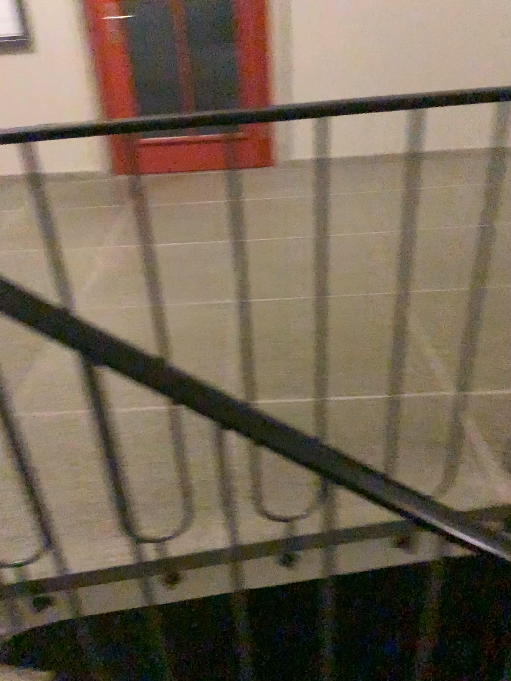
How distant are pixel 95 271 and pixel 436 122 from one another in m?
2.94

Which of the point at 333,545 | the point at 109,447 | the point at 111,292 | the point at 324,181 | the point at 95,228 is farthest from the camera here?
the point at 324,181

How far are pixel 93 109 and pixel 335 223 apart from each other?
2.04m

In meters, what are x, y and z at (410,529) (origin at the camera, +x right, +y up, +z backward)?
(0.34, -0.42, -1.22)

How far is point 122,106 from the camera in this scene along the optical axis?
389 centimetres

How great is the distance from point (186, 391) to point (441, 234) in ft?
7.95

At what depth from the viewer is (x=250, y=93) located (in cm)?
382

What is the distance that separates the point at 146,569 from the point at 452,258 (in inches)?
77.6

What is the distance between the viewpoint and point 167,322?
2164 millimetres

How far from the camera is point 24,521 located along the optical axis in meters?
1.36

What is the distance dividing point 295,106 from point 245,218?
218 cm

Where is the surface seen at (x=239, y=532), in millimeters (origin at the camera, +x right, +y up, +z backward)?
(-35, -465, -1318)

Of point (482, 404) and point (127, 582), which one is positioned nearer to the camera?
point (127, 582)

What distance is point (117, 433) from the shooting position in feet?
5.28

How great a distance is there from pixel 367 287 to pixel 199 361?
2.87 ft

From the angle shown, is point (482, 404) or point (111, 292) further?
point (111, 292)

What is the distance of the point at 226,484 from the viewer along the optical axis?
1402mm

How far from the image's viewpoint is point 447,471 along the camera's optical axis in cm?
146

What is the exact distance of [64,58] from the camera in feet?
12.2

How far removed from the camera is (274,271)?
2.55m

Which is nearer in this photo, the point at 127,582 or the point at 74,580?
the point at 74,580

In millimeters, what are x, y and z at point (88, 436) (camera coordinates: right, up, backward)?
(-482, -299, -1632)

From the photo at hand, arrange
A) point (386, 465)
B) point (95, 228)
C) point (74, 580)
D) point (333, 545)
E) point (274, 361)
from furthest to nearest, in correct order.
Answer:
1. point (95, 228)
2. point (274, 361)
3. point (386, 465)
4. point (333, 545)
5. point (74, 580)
